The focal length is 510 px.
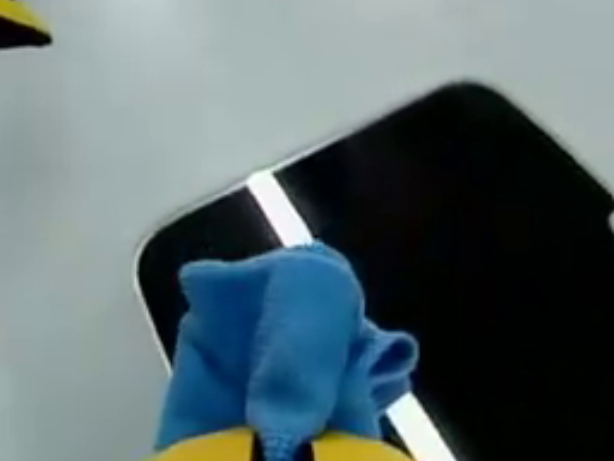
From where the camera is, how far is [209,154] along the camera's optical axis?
202mm

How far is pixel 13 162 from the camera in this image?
21.8 centimetres

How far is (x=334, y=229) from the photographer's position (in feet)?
0.556

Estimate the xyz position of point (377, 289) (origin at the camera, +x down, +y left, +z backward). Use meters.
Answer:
(0.018, -0.022, -0.155)

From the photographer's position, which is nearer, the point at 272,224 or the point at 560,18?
the point at 272,224

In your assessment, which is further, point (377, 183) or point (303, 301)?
point (377, 183)

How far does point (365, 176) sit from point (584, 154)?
0.090m

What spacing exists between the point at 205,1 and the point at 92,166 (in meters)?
0.134

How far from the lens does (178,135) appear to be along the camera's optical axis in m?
0.211

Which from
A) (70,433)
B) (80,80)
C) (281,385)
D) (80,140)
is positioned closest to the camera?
(281,385)

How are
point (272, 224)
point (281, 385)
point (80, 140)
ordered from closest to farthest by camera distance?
point (281, 385), point (272, 224), point (80, 140)

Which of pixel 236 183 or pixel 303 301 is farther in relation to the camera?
pixel 236 183

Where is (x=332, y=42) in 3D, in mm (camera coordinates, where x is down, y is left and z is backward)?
(-92, -13, -236)

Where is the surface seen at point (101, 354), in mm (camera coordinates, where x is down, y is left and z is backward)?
(42, 68, -157)

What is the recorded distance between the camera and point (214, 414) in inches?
4.99

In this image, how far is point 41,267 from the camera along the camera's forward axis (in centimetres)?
17.9

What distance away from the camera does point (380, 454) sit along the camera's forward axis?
0.095 m

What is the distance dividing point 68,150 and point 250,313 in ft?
0.467

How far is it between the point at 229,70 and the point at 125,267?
11.1cm

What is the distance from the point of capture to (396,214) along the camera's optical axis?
0.170m

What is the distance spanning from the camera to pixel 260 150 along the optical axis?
0.200m

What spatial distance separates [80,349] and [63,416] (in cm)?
2.5

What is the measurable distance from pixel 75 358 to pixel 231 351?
0.065m
